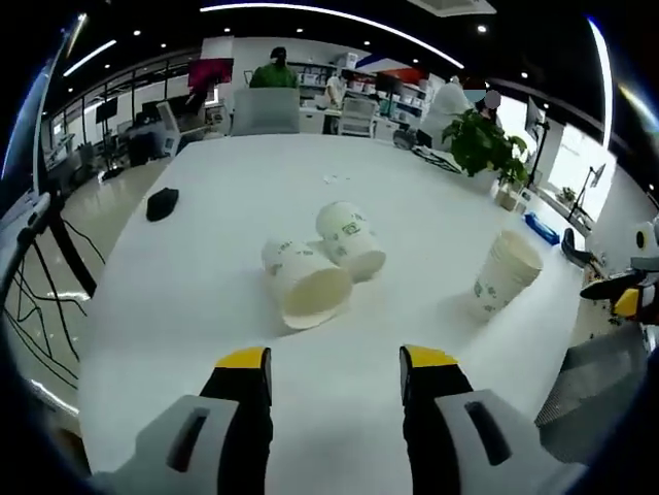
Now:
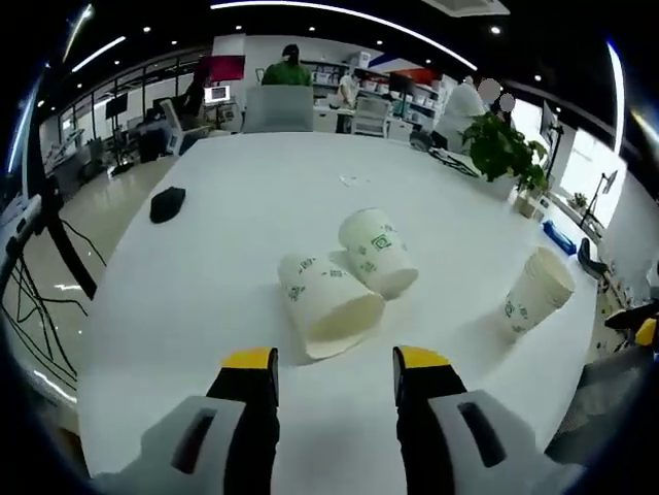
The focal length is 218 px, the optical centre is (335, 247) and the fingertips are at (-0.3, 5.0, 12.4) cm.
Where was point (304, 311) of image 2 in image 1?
[282, 286]
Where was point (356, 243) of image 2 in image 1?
[330, 231]
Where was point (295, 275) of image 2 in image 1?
[274, 256]
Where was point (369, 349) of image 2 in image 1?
[341, 323]
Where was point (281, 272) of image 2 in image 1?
[264, 255]
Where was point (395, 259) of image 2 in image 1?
[364, 243]
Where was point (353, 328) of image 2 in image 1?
[327, 303]
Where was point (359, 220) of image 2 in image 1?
[333, 210]
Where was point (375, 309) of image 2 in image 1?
[344, 284]
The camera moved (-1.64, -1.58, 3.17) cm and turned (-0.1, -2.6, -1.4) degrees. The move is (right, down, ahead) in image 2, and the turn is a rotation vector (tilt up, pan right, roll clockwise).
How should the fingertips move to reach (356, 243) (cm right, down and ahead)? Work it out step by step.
Match in image 1: (330, 231)
Lens distortion: small
With the camera's turn undone = (330, 231) rotated by (0.1, 2.6, 1.4) degrees = (340, 231)
Shift in x = 340 - 356 = -16 px
Pixels from centre = 340 - 335 = 5 px
Depth = (focal length × move right - pixels from centre × move ahead) / shift = (218 × (-1.64) - 5 × 3.17) / (-16) = (-357.52 - 15.85) / (-16) = -373.37 / (-16) = 23.3 cm
Right of the camera = (x - centre x) × depth / focal length = (356 - 335) × 23.3 / 218 = 2.2 cm
Down from the camera = (y - centre y) × depth / focal length = (243 - 247) × 23.3 / 218 = -0.4 cm
Offset = (right, down, depth) - fingertips = (2.2, -0.4, 23.3) - (-0.3, 5.0, 12.4) = (2.5, -5.4, 10.9) cm
Would the fingertips close on that exact spot? no
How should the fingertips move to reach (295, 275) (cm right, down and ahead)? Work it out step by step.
Match in image 1: (274, 256)
Lens distortion: small
With the camera's turn undone = (274, 256) rotated by (0.1, 2.6, 1.4) degrees = (284, 254)
Shift in y = 254 - 275 = -21 px
Pixels from centre = 254 - 247 = 7 px
Depth = (focal length × move down - pixels from centre × move ahead) / shift = (218 × (-1.58) - 7 × 3.17) / (-21) = (-344.44 - 22.19) / (-21) = -366.63 / (-21) = 17.5 cm
Right of the camera = (x - centre x) × depth / focal length = (295 - 335) × 17.5 / 218 = -3.2 cm
Down from the camera = (y - centre y) × depth / focal length = (275 - 247) × 17.5 / 218 = 2.2 cm
Offset = (right, down, depth) - fingertips = (-3.2, 2.2, 17.5) - (-0.3, 5.0, 12.4) = (-2.9, -2.8, 5.1) cm
Would the fingertips close on that exact spot? no
